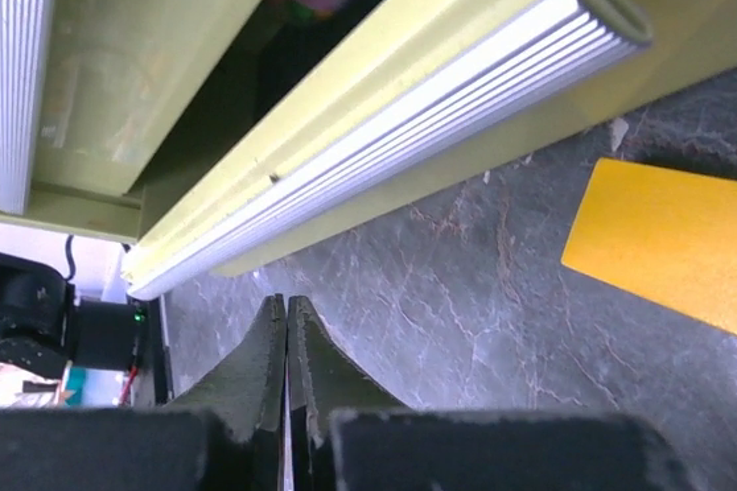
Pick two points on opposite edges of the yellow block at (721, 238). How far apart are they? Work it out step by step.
Real size: about 2.5 cm
Edge pixels: (707, 323), (732, 180)
Apparent size = sqrt((732 - 707)^2 + (323 - 180)^2) = 145 px
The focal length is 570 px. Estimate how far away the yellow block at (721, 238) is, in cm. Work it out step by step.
Distance from the camera = focal length * real size / apparent size = 570 * 2.5 / 145 = 9.8 cm
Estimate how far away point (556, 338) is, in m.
0.139
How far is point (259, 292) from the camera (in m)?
0.318
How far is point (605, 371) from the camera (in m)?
0.127
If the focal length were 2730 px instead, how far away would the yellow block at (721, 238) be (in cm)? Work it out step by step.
Distance from the camera = focal length * real size / apparent size = 2730 * 2.5 / 145 = 47.1 cm
